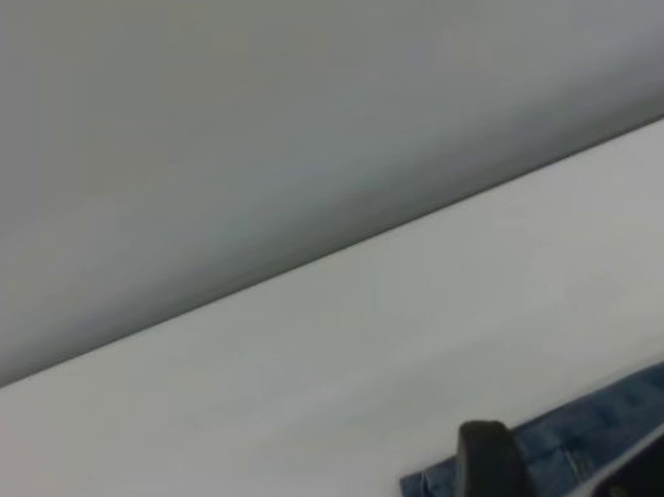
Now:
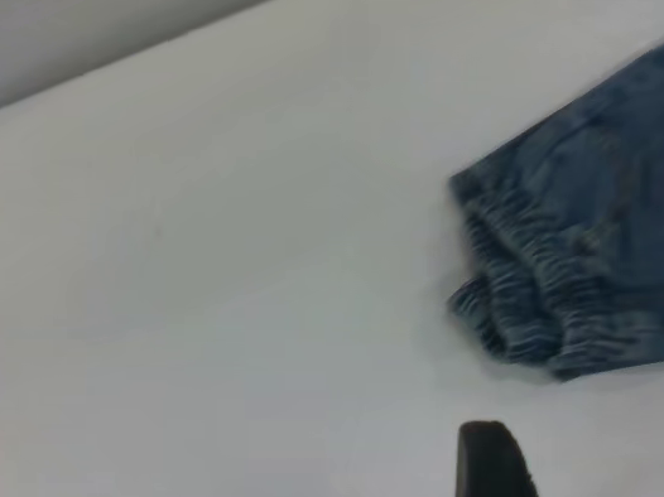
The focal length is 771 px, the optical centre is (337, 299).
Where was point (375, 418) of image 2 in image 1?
out of view
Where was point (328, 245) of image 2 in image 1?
out of view
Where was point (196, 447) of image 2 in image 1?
out of view
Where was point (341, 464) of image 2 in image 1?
out of view
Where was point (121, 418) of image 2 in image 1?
out of view
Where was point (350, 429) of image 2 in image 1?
out of view
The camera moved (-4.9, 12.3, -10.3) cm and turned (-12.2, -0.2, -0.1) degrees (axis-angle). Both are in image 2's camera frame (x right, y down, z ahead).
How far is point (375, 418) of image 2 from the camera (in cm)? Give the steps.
In image 1: out of view, so can't triangulate
Estimated depth ~ 43.5 cm
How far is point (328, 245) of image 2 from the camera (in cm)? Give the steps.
In image 1: out of view, so can't triangulate
Estimated depth ~ 48.3 cm
